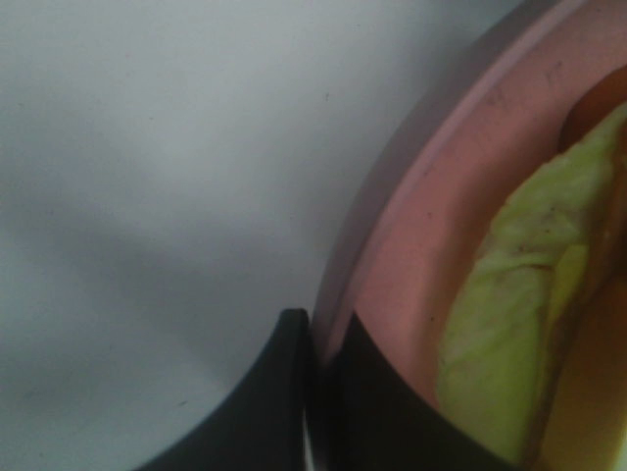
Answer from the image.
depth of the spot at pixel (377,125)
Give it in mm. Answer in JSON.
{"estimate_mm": 216}
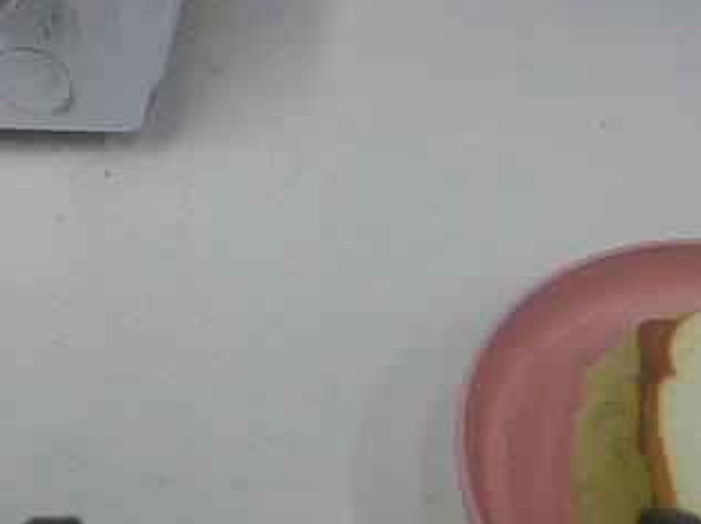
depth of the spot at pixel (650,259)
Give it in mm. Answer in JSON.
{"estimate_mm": 451}
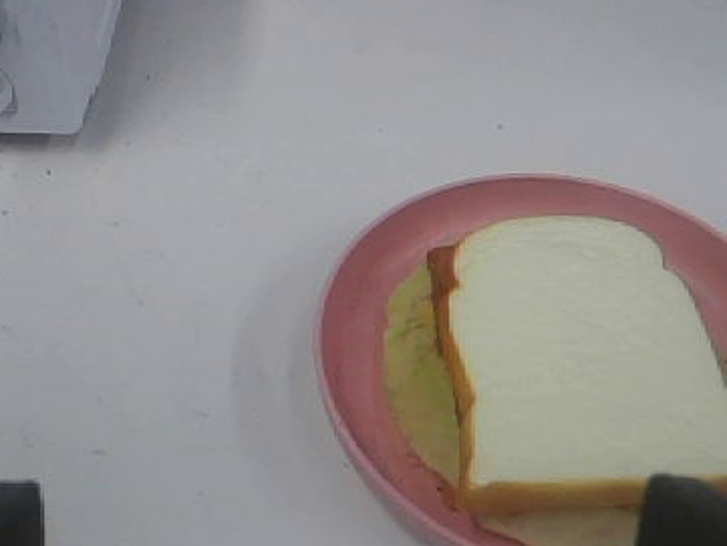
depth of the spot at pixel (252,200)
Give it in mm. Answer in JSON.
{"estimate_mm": 513}
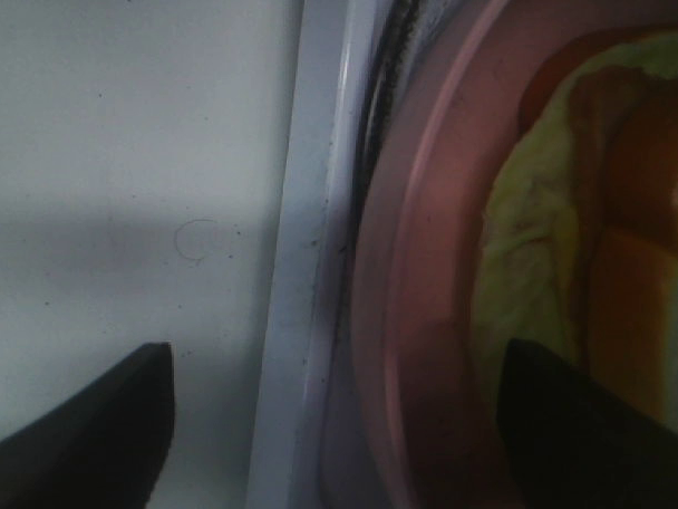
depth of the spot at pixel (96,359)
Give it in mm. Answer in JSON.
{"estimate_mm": 176}
